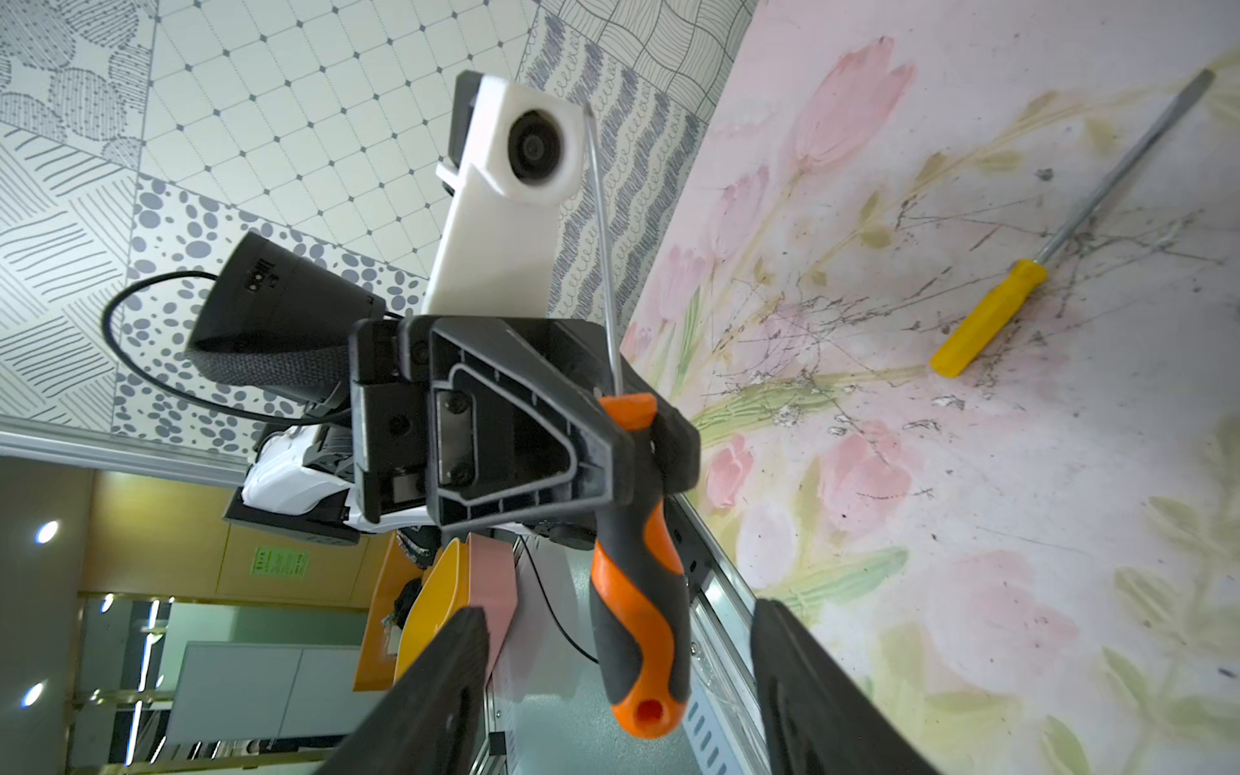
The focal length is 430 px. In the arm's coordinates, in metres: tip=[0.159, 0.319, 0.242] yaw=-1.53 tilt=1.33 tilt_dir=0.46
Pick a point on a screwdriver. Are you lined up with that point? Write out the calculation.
Screwdriver: pixel (638, 589)
Spot straight below the gripper: (1063, 676)
Offset right in the image: about -0.006 m
Offset up in the image: about 0.008 m
Image right, in the arm's axes = (cos(yaw), sin(yaw)) = (cos(-1.53), sin(-1.53)) = (0.041, -0.999)
Image up, in the arm's axes = (-sin(yaw), cos(yaw)) = (0.999, 0.041)
Move = offset right * image right + offset up * image up = -0.006 * (0.041, -0.999) + 0.008 * (0.999, 0.041) = (0.008, 0.006) m
New position = tip + move = (0.159, 0.319) + (0.008, 0.006) = (0.167, 0.325) m
Length of the move = sqrt(0.008^2 + 0.006^2) = 0.010 m
Lined up (within 0.02 m)? 0.010 < 0.02, so yes
